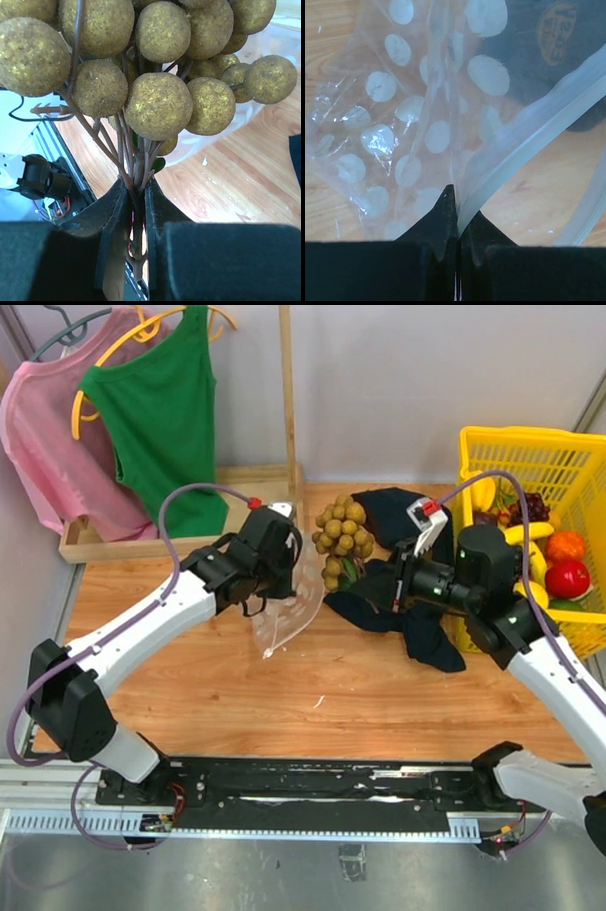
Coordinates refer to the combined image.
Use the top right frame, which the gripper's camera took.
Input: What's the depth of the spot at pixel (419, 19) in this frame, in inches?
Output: 11.5 in
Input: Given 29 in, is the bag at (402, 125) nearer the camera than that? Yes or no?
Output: yes
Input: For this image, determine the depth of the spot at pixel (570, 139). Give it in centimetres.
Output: 34.9 cm
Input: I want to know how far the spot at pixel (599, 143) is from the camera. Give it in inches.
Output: 14.0 in
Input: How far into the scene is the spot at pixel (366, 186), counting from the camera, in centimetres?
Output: 30.7 cm
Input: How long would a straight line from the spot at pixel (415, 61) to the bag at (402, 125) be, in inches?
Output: 2.6 in
